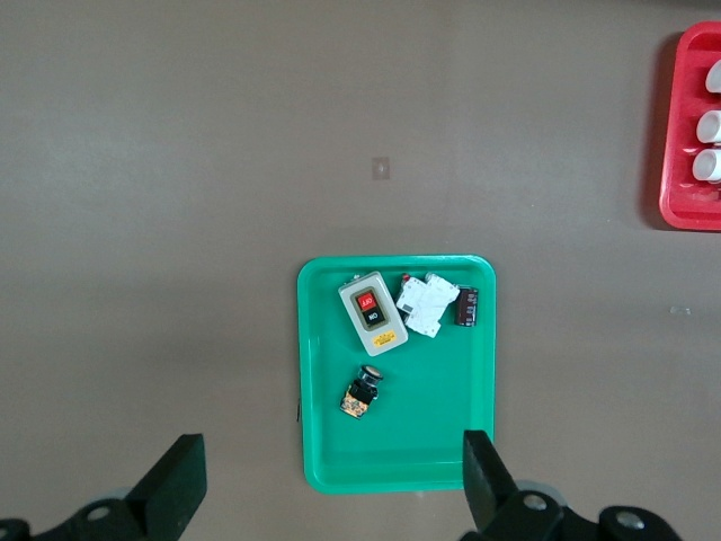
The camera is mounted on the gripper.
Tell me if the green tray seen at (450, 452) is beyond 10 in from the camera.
Yes
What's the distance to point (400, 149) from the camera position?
23.0 in
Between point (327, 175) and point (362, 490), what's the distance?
17.2 in
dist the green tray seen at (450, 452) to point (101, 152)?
24.9 in
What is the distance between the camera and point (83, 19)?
21.7 in
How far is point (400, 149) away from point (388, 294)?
7.7 in
